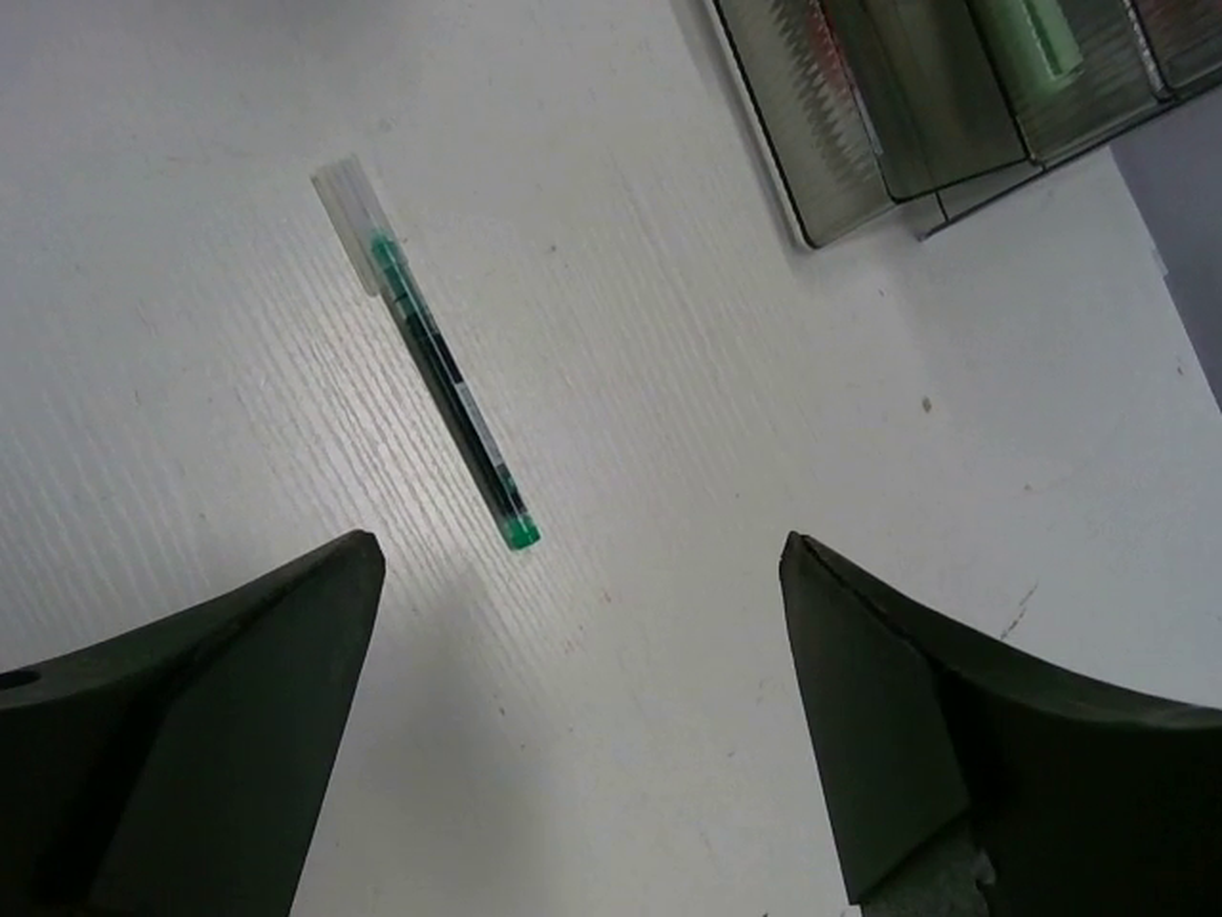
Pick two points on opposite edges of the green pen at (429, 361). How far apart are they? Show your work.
Actual span: about 14.2 cm
Edge pixels: (332, 165), (522, 546)
Apparent span = sqrt((522 - 332)^2 + (546 - 165)^2) = 426 px
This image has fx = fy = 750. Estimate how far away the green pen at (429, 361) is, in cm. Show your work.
Depth = focal length * actual span / apparent span = 750 * 14.2 / 426 = 25.0 cm
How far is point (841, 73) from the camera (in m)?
0.273
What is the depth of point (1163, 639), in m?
0.393
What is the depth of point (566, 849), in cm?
25.0
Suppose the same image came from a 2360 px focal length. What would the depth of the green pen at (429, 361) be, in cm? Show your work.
Depth = focal length * actual span / apparent span = 2360 * 14.2 / 426 = 78.7 cm
